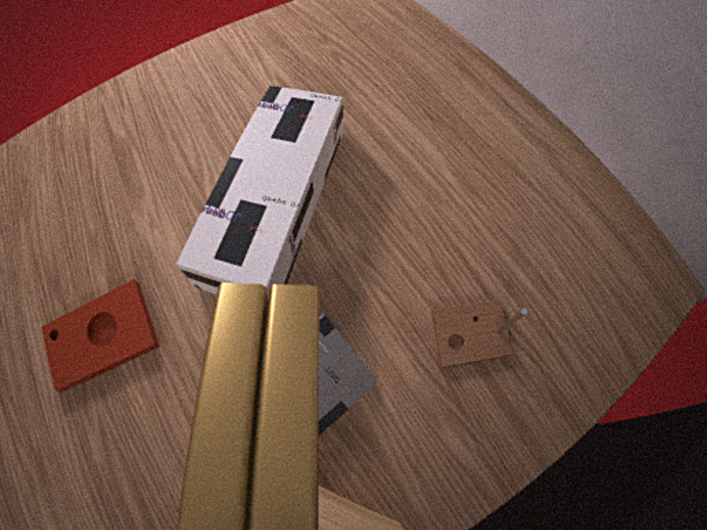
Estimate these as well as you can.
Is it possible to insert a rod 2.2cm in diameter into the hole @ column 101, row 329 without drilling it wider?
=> Yes
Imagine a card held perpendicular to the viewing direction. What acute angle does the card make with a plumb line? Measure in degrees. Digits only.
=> 66
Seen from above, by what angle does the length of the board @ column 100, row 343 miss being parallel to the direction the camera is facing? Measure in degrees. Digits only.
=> 59
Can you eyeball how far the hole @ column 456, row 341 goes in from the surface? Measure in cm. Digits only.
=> 0.5
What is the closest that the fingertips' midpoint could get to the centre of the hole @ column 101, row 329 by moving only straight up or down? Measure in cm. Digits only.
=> 23.1
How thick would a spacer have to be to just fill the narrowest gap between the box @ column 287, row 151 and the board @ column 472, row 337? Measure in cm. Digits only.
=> 14.1
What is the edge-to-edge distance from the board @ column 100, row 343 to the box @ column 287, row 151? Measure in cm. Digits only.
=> 5.8
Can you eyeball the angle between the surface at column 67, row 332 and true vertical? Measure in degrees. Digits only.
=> 90
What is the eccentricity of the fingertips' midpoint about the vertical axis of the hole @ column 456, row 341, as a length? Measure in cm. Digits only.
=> 13.0
